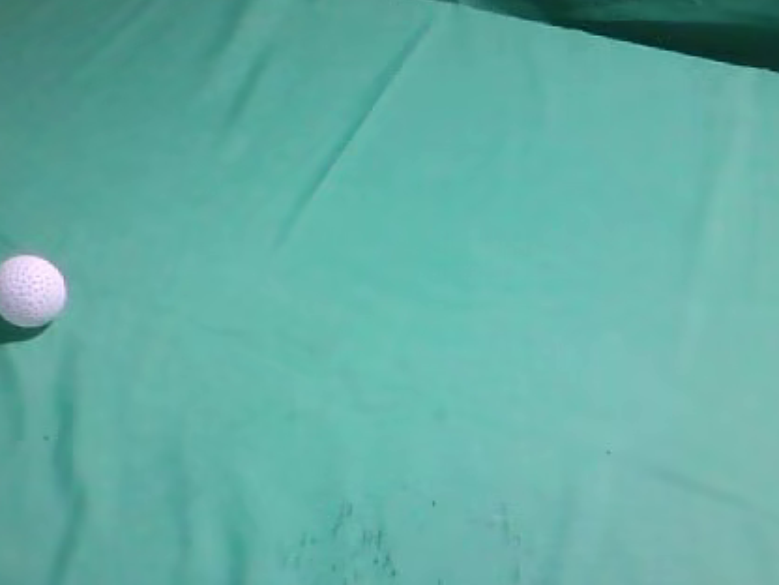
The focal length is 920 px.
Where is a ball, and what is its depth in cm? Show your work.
Pixel: (27, 282)
Edge pixels: (29, 255), (29, 327)
Apparent size = 327 - 255 = 72 px
Real size ≈ 3.9 cm
Distance = focal length * real size / apparent size = 920 * 3.9 / 72 = 49.8 cm
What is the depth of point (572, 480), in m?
0.460
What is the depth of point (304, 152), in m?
0.625
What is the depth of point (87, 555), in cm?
44.6
